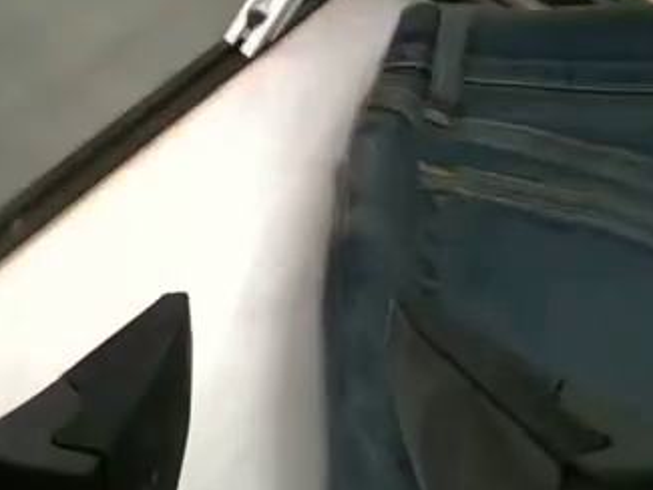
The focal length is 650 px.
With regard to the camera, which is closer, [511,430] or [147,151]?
[511,430]

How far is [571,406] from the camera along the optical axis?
7.4cm

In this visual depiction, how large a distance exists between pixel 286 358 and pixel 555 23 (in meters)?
0.204

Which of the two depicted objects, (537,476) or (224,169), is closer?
(537,476)

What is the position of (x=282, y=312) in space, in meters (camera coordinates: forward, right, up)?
(0.277, -0.020, -0.028)

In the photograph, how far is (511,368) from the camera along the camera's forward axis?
82 millimetres

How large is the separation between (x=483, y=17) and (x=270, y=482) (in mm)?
237

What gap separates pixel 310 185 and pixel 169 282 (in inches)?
3.22

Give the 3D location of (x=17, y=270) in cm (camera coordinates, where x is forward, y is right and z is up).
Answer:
(25.6, -12.9, -1.1)

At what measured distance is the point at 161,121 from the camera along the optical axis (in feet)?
0.990

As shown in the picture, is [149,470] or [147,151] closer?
[149,470]

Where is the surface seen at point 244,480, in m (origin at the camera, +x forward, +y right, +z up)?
(0.244, -0.031, -0.088)

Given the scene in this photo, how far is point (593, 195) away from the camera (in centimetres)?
30.7

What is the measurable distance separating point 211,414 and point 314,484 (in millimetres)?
46

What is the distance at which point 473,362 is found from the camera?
3.29 inches

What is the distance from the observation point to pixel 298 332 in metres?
0.275

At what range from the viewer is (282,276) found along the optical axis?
0.285 meters

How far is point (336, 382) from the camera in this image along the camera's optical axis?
23.1 centimetres

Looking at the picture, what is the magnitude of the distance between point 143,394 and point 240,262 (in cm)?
21.3

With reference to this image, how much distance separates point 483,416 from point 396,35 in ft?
0.951

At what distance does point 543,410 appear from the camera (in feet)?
0.237
